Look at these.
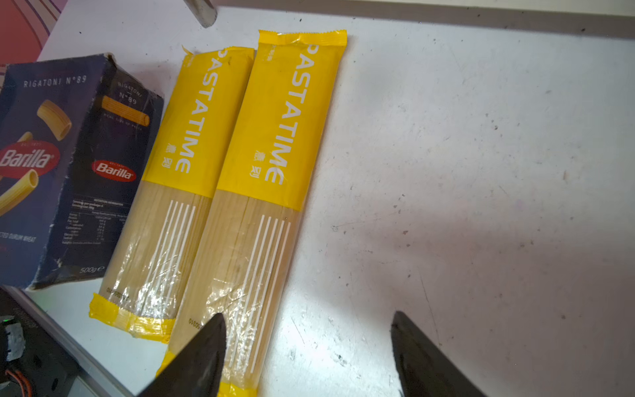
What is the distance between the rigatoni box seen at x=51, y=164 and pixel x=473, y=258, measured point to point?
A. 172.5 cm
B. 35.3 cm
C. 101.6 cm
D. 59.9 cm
B

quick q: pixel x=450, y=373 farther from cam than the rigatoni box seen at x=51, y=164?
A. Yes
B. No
B

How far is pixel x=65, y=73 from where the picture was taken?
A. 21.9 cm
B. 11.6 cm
A

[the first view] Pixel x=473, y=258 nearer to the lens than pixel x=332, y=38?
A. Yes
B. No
A

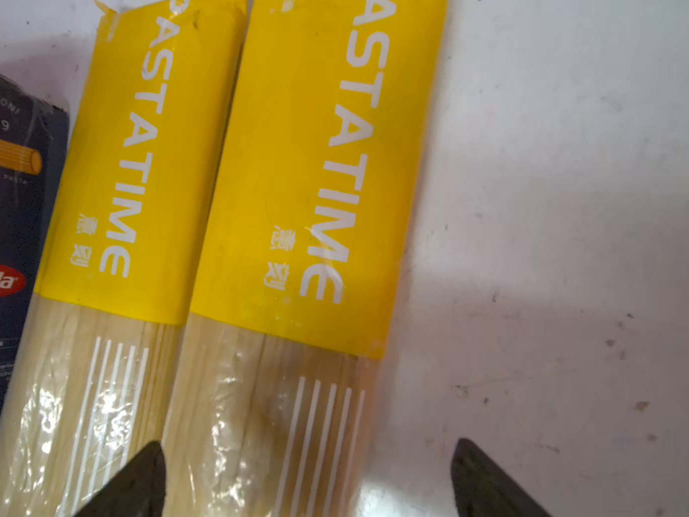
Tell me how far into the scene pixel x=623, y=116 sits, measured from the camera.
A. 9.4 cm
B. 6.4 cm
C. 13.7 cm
C

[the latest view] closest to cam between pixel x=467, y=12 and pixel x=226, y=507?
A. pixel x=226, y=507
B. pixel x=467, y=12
A

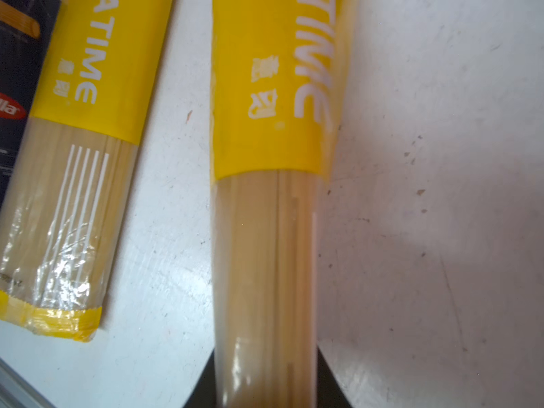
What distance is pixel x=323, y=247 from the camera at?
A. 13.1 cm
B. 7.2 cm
A

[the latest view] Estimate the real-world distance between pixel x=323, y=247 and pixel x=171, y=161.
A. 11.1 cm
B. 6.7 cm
A

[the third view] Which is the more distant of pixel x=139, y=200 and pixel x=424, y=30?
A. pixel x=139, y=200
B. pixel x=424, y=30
A

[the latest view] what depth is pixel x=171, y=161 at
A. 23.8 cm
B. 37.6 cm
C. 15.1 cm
C

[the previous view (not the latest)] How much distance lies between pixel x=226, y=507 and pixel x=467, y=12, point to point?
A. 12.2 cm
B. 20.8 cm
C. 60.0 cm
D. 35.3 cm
B

